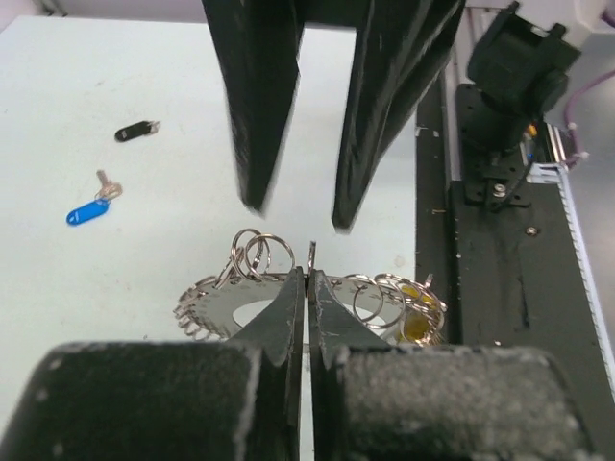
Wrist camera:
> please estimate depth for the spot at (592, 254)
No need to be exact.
About 0.37 metres.
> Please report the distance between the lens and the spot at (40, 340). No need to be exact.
About 0.35 metres.
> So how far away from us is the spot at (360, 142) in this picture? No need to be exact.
About 0.10 metres.
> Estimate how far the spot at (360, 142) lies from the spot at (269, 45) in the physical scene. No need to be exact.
About 0.04 metres.
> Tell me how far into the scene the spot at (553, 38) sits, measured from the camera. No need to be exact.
About 0.31 metres.
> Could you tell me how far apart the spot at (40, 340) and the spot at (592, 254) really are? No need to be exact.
About 0.54 metres.
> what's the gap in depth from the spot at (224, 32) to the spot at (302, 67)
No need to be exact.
About 0.45 metres.
